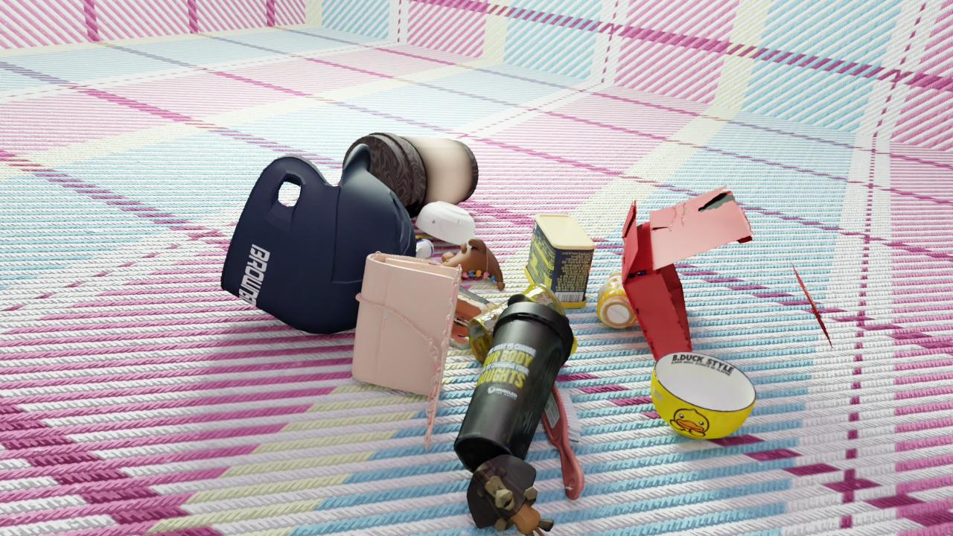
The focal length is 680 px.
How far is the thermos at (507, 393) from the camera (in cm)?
76.2
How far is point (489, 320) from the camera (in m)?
0.848
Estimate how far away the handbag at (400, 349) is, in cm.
75.6
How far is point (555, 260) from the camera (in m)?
1.045
